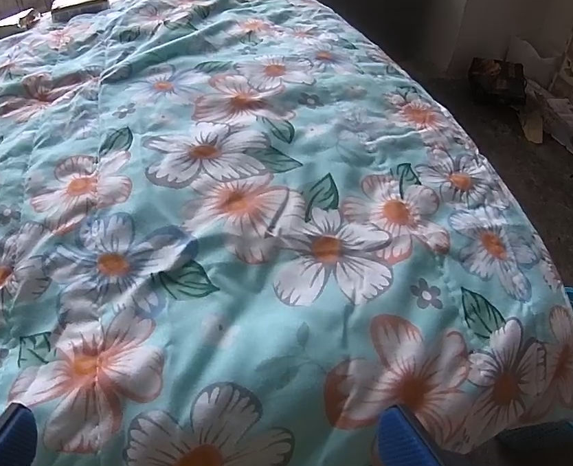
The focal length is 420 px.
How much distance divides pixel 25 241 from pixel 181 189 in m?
0.093

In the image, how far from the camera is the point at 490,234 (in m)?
0.246

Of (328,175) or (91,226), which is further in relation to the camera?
(328,175)

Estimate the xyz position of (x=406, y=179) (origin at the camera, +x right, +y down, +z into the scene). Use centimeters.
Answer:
(7.9, -3.6, 26.7)

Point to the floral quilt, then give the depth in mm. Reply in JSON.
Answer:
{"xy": [175, 217], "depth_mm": 218}

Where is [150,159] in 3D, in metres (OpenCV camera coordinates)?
(-0.081, -0.046, 0.247)

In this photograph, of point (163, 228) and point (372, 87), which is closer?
point (163, 228)

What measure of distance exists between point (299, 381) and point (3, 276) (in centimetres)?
16.0

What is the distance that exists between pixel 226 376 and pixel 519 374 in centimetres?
15.5

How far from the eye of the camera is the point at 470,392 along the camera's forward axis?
17.8cm

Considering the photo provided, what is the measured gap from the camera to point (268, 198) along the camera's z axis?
0.775ft

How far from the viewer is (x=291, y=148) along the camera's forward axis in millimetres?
273

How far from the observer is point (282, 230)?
8.66 inches

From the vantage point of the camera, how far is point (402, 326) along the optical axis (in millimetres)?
190

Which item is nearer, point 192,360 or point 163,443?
point 163,443

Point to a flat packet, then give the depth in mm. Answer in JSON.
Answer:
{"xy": [80, 4], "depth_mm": 440}

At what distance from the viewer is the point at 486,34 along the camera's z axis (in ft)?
4.577

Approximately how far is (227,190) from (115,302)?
90 mm

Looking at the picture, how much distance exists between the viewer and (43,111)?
0.294 metres
